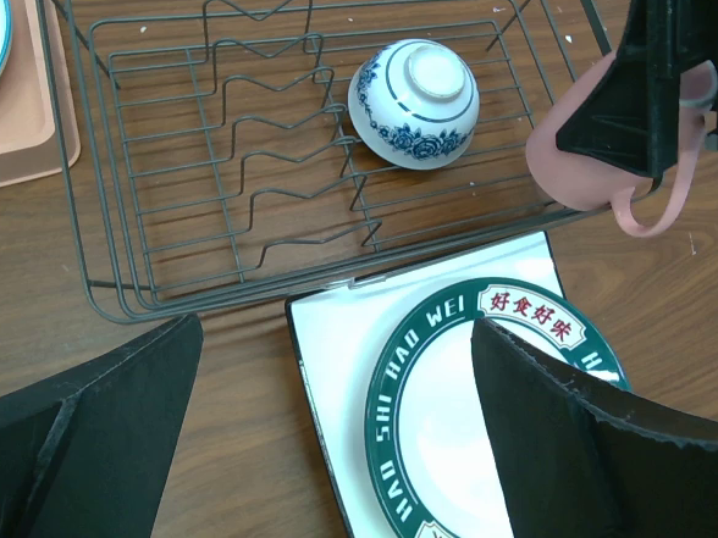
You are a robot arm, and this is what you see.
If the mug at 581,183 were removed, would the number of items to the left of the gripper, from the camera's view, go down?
no
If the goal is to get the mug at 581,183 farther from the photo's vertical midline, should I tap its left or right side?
left
